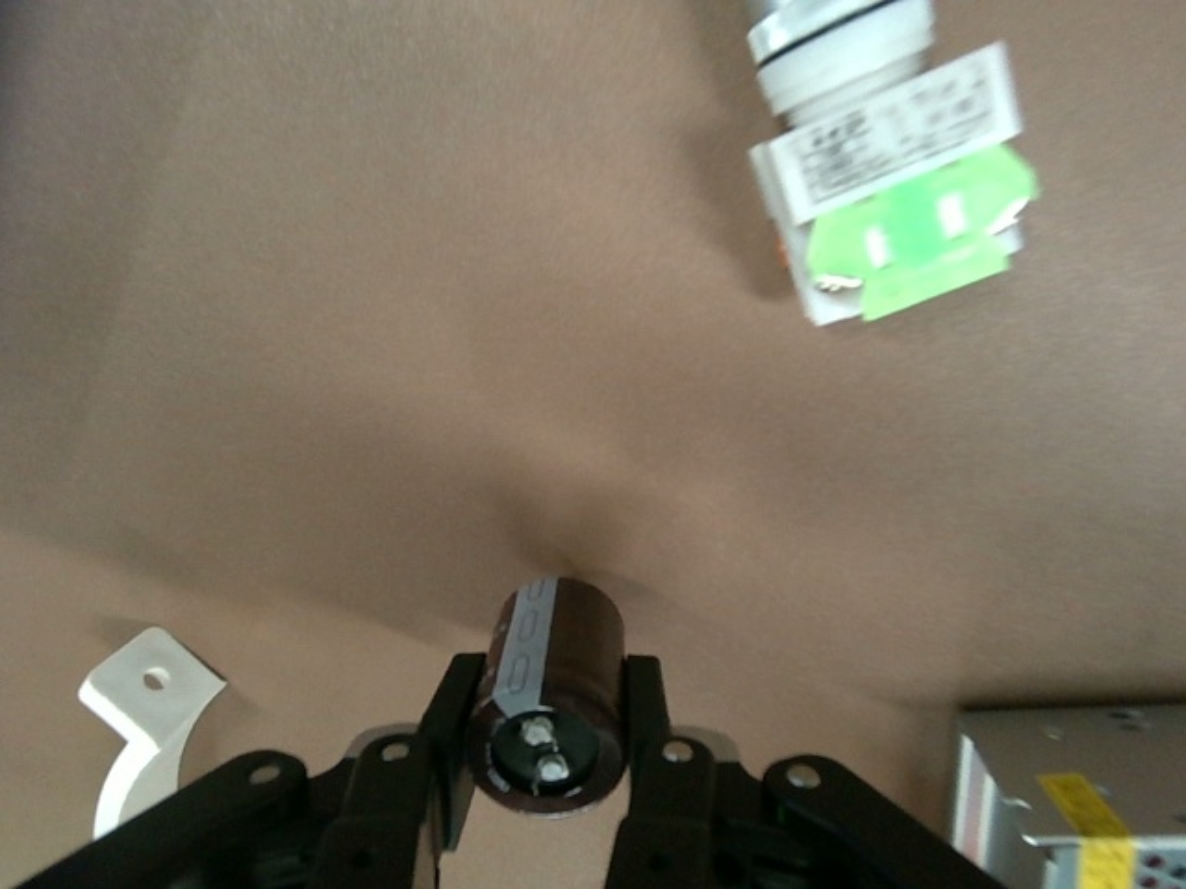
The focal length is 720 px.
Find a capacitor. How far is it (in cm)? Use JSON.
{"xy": [545, 741], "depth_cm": 13.1}
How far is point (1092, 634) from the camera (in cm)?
17.2
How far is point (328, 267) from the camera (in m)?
0.154
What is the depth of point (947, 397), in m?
0.154
